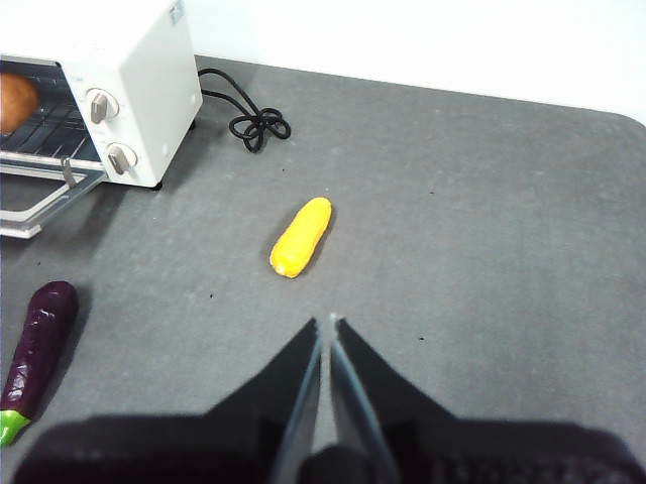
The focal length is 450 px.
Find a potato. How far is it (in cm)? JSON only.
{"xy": [18, 95], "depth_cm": 53.8}
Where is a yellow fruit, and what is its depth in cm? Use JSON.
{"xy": [293, 251], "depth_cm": 53.4}
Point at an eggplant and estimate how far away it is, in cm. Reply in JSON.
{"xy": [52, 308], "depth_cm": 46.5}
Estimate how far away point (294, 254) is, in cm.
53.3
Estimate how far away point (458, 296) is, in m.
0.552
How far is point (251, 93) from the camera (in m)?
0.802
